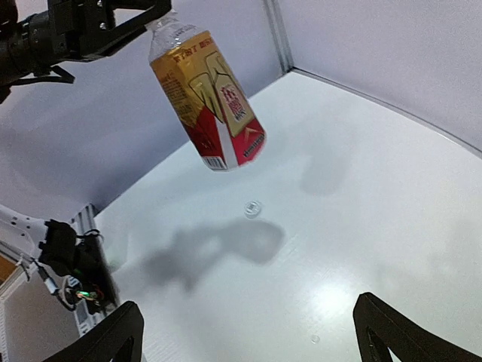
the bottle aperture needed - 2.7 in.
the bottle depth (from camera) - 9.4 in.
